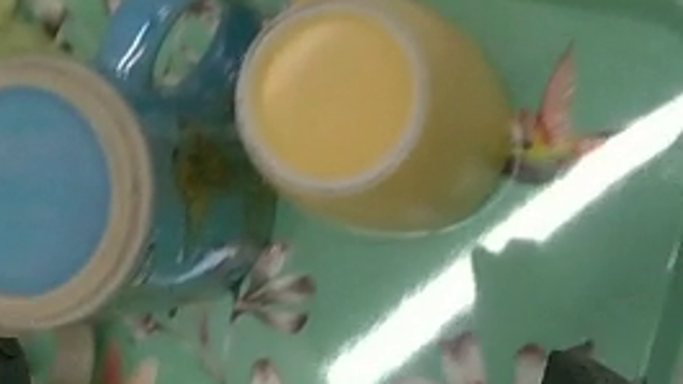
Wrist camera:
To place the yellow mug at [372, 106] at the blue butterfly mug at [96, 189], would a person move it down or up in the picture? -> down
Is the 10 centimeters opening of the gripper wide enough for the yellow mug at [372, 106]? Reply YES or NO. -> YES
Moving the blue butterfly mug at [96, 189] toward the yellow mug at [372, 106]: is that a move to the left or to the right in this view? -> right
